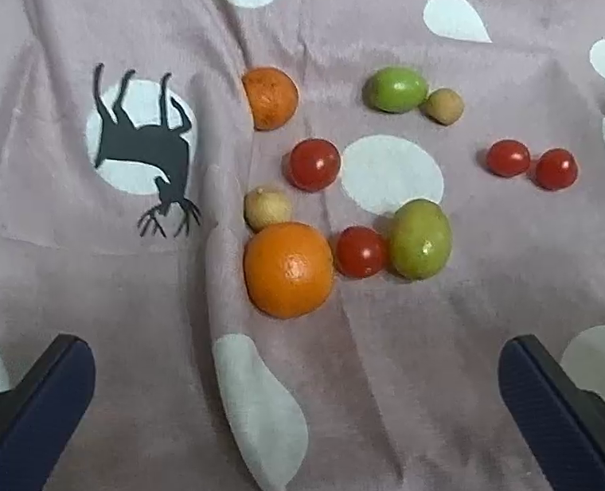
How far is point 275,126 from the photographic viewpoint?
0.309 m

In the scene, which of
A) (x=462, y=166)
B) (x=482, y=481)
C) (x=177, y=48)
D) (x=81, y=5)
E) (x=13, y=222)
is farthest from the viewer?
(x=462, y=166)

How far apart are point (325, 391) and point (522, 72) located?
0.301 metres

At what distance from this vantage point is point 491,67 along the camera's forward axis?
0.350 meters

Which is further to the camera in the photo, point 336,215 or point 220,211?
point 336,215

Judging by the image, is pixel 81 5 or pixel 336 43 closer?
pixel 81 5

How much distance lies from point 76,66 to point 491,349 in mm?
278

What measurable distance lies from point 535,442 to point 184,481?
14.6cm

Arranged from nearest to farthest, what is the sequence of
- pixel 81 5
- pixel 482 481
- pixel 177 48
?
pixel 482 481
pixel 81 5
pixel 177 48

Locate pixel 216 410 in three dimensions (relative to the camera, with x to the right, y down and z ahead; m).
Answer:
(-0.038, 0.073, 0.204)

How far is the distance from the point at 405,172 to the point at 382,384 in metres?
0.152

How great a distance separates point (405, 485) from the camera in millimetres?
169

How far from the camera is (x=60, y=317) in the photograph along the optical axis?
217 mm

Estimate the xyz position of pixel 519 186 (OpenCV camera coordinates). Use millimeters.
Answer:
(147, -38, 306)

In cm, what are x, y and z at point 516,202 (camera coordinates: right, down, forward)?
(14.0, -2.6, 29.9)

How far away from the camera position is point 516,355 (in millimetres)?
103

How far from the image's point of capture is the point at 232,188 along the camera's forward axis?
0.243 metres

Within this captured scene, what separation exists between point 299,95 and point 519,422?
0.284 meters

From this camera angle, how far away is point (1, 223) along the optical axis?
222 mm

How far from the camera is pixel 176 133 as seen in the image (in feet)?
0.911

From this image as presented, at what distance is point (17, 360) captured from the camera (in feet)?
0.640

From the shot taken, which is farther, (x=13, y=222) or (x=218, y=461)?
(x=13, y=222)

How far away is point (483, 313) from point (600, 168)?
0.151 meters
